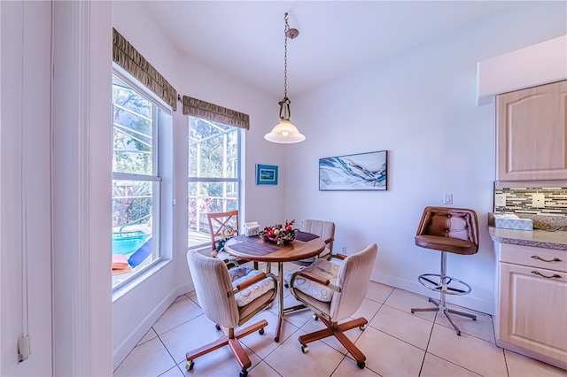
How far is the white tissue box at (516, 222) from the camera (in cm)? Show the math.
Endpoints: (494, 220), (533, 223)
Real size ≈ 36.2 cm
Apparent size = √((533 − 494)² + (223 − 220)²) = 39 px
Focal length ≈ 200 px
Depth = focal length × real size / apparent size = 200 × 36.2 / 39 = 185.6 cm
